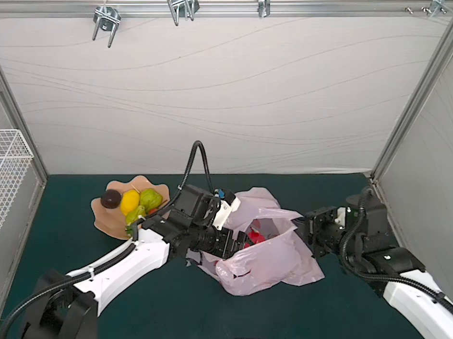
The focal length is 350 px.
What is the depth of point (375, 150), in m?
1.21
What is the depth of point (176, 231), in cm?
63.9
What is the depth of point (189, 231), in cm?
67.9
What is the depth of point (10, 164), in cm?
73.4
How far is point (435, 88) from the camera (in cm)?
99.1
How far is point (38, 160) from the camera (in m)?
1.19
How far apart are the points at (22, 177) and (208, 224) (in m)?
0.43
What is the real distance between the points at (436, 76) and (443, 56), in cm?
5.4
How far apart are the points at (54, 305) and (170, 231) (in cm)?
22.3
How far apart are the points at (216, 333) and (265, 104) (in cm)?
66.2
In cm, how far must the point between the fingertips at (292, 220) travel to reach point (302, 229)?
7.6
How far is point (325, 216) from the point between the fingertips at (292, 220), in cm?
10.5
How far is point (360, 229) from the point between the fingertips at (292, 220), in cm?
21.4
